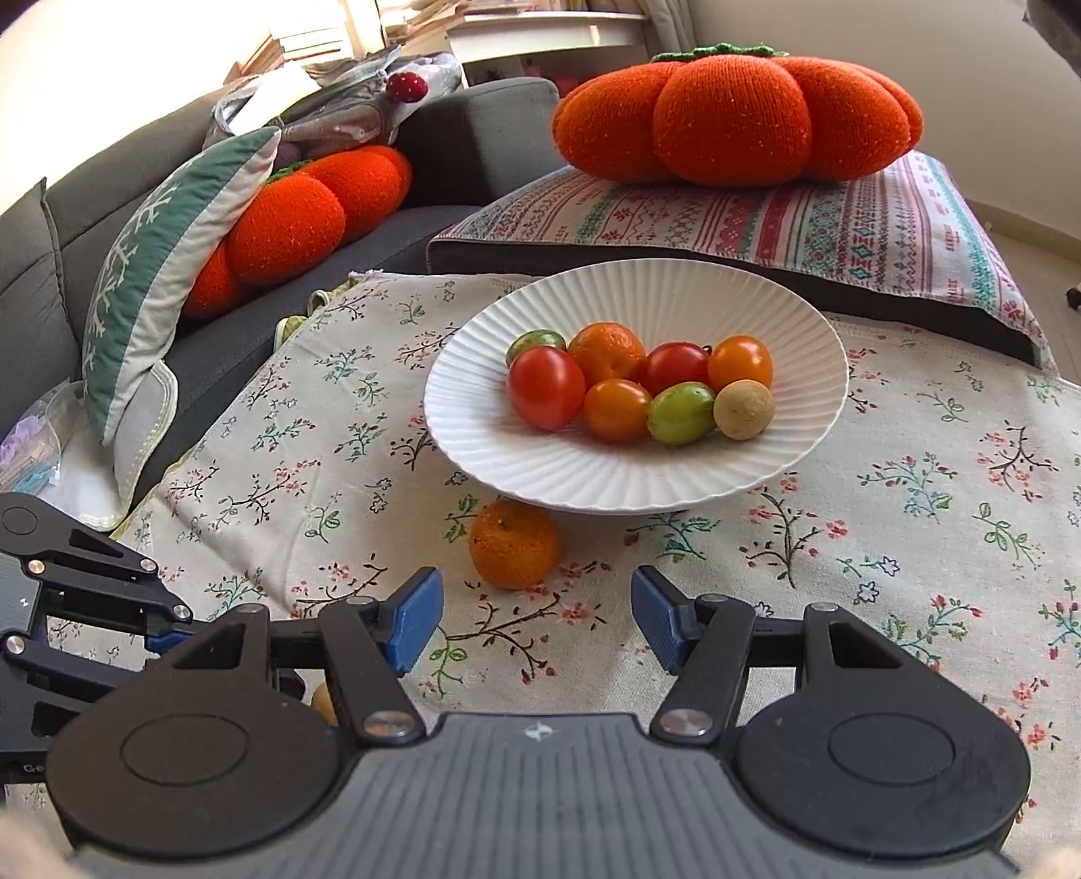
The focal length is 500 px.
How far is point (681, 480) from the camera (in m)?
0.191
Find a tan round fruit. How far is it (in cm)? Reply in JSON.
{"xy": [741, 407], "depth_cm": 19.5}
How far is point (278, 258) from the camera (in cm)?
46.4
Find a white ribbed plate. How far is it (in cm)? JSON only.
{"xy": [669, 300], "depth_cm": 29.8}
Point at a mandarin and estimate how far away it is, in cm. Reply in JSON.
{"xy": [515, 544], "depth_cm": 19.2}
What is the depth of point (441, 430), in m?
0.229
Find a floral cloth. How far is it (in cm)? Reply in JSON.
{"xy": [932, 514], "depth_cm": 17.7}
